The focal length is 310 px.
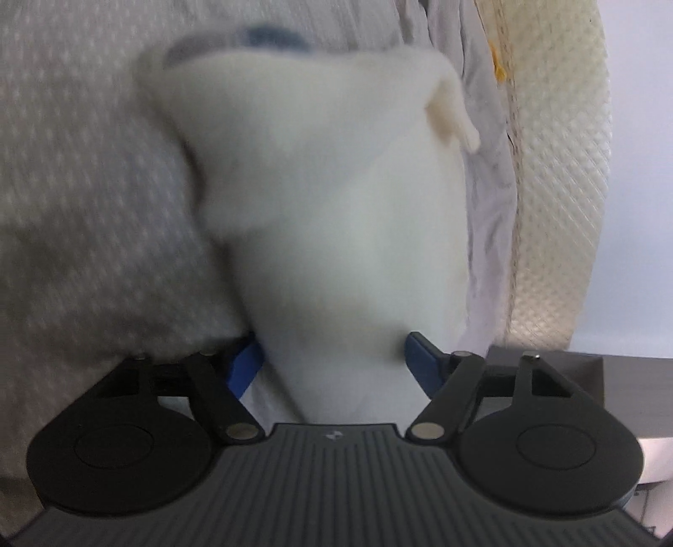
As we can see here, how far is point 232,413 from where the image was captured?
0.067 meters

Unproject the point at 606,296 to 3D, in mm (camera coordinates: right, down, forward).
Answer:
(1239, 126, 1104)

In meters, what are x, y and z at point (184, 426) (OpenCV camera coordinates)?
(-0.034, 0.034, 0.058)

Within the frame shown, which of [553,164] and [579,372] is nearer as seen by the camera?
[553,164]

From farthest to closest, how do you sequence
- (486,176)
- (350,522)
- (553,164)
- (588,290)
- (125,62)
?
(588,290), (553,164), (486,176), (125,62), (350,522)

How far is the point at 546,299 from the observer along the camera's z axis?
3.850ft

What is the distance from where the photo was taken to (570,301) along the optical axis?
112.6 cm

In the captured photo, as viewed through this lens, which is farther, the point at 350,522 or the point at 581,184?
the point at 581,184

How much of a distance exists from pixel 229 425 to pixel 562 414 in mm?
78

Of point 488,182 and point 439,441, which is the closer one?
point 439,441

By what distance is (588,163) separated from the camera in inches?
30.59

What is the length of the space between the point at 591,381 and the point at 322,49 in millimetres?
1935

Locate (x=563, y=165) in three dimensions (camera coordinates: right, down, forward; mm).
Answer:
(734, -340, 829)

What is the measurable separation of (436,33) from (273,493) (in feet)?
2.140

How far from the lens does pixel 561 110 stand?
723 mm

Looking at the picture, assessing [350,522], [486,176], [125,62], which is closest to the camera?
[350,522]

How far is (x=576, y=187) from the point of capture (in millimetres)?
848

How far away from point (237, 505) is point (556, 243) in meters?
1.278

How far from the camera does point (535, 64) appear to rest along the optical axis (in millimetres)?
673

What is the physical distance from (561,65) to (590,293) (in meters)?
1.004

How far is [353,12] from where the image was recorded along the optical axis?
0.651 feet

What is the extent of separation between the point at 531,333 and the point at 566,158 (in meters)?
0.858

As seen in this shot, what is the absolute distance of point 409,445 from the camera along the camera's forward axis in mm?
58
